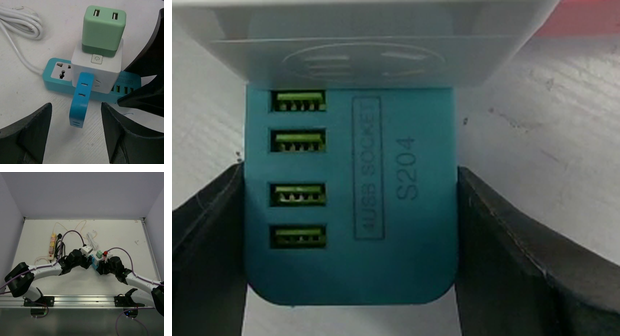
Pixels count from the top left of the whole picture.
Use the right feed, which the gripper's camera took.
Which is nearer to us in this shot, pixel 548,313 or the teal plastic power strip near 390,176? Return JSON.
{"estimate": "pixel 548,313"}
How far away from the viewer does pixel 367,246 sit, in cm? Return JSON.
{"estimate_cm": 12.9}
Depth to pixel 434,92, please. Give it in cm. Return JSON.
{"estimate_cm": 12.8}
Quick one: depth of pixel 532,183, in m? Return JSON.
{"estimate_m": 0.171}
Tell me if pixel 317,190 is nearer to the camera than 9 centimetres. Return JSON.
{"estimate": false}
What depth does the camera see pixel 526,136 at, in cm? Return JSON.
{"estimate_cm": 17.0}
